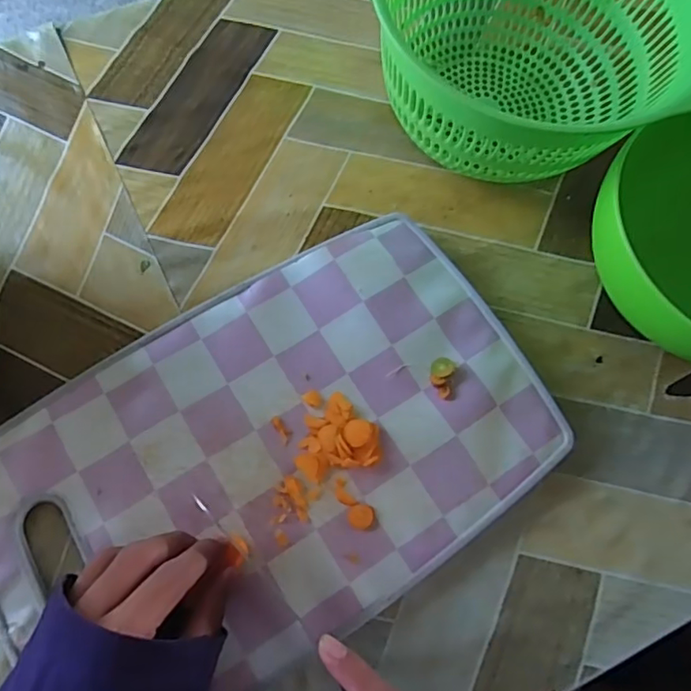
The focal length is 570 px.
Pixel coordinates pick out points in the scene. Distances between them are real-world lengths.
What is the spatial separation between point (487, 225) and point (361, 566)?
0.26 m

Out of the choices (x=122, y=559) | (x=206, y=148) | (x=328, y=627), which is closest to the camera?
(x=122, y=559)

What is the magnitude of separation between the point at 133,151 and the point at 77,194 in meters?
0.06

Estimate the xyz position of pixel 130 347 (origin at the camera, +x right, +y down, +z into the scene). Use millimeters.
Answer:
(-145, 1, 374)

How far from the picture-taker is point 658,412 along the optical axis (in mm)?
415

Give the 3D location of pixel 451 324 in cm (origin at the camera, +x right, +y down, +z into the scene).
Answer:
(7.1, -1.5, 39.8)

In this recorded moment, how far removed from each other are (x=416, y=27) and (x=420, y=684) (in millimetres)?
468

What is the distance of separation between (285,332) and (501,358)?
0.15m

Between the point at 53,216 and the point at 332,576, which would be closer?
the point at 332,576

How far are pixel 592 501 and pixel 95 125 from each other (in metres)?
0.45

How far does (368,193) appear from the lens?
0.44 m

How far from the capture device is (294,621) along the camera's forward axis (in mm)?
337

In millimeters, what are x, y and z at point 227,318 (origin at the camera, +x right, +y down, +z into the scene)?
(-82, -19, 385)

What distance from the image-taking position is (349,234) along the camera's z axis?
0.41 meters

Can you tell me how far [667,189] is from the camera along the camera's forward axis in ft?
1.40

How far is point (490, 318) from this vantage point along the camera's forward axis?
15.75 inches

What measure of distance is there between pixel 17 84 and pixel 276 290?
27.7 cm

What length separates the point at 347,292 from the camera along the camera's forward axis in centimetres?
39.3

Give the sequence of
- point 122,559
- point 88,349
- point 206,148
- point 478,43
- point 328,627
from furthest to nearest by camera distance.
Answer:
point 478,43 > point 206,148 > point 88,349 > point 328,627 > point 122,559

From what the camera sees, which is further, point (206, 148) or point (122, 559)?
point (206, 148)

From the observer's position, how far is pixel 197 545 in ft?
1.03

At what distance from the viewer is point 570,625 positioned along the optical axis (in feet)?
1.21

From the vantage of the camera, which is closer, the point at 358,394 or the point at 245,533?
the point at 245,533
